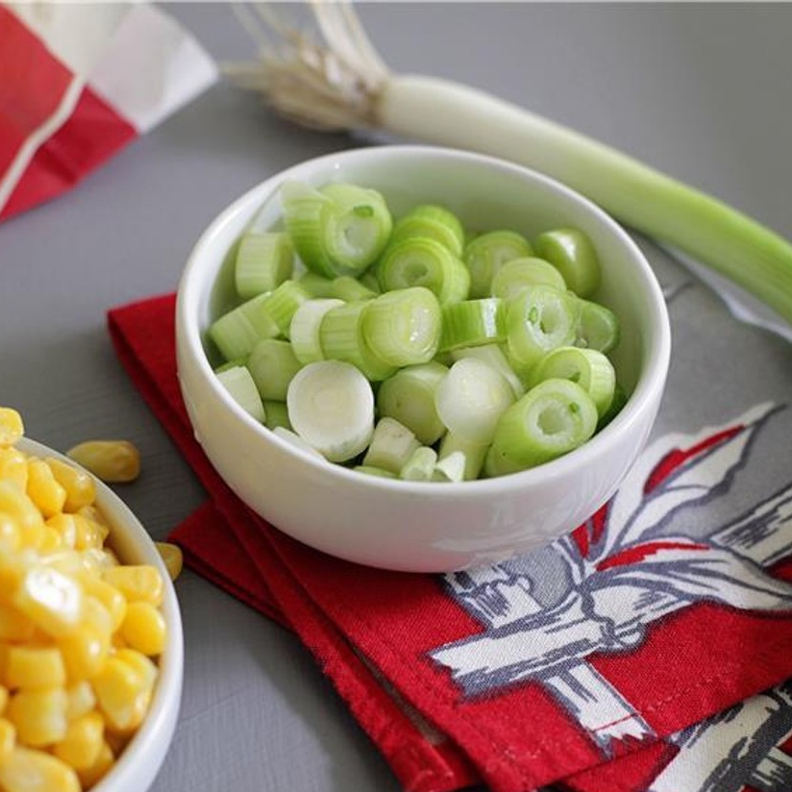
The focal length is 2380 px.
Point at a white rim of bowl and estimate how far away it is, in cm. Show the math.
Pixel: (473, 486)
Opposite edges: (181, 279), (668, 368)
Size in the image = √((668 - 181)² + (368 - 279)²) = 495 px
Physical size ≈ 9.1 cm
Distance from the camera = focal length × physical size / size in the image = 2380 × 9.1 / 495 = 43.8 cm
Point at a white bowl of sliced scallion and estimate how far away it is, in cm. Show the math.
Pixel: (420, 354)
Opposite edges: (176, 330), (663, 378)
Size in the image = √((663 - 176)² + (378 - 330)²) = 489 px
Physical size ≈ 9.1 cm
Distance from the camera = focal length × physical size / size in the image = 2380 × 9.1 / 489 = 44.3 cm
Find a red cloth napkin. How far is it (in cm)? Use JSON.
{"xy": [589, 642], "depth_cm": 44.1}
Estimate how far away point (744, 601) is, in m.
0.451
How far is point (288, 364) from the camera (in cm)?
44.5
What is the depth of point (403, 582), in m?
0.448
